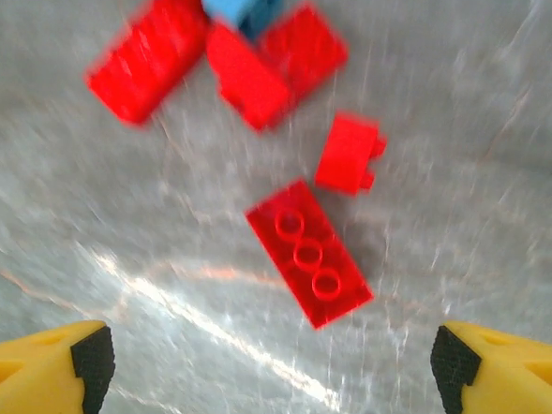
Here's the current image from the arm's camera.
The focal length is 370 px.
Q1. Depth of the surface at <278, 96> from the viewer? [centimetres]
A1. 15.7 centimetres.

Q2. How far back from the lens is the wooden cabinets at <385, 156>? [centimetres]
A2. Not in view.

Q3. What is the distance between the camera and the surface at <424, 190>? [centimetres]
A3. 18.2 centimetres.

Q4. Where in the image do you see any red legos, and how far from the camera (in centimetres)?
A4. <146, 57>, 17.5 centimetres

